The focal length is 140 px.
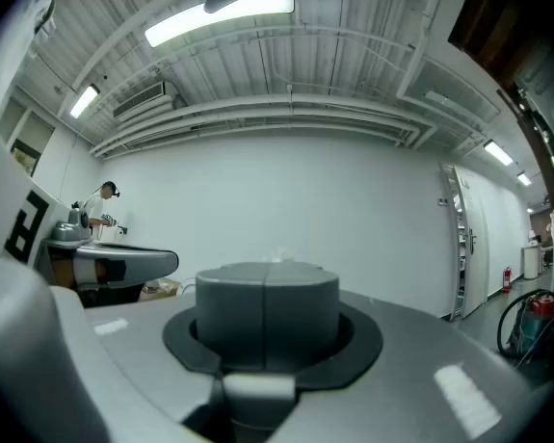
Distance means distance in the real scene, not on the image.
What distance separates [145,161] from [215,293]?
9.433ft

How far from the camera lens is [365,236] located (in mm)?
1253

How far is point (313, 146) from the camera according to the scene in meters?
1.486

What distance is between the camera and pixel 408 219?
1.238 metres

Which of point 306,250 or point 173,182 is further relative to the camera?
point 173,182

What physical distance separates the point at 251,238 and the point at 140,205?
1.733 metres

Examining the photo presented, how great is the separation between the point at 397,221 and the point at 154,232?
2.736m

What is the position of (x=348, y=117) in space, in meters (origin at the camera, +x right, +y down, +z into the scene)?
(0.742, -1.067, 1.202)

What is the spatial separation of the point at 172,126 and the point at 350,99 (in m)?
2.064

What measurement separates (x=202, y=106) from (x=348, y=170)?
1.708 metres

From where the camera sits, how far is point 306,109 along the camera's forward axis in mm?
1213

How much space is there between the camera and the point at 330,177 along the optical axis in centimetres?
139.3

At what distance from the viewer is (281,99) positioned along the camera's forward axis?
1.115 meters

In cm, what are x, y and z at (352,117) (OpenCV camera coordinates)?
(78.6, -106.1, 120.2)

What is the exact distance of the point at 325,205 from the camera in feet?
4.400

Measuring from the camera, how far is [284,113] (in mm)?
1263

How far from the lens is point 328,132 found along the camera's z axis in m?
1.513

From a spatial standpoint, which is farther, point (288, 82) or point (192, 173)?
point (192, 173)

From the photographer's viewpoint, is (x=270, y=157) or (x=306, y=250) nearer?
(x=306, y=250)

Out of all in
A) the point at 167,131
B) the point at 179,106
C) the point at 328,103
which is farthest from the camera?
the point at 167,131

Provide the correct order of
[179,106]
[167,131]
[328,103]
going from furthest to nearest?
[167,131], [179,106], [328,103]

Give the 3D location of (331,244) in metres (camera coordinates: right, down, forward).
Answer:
(0.496, 0.207, 1.267)

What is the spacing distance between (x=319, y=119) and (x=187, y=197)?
1759mm
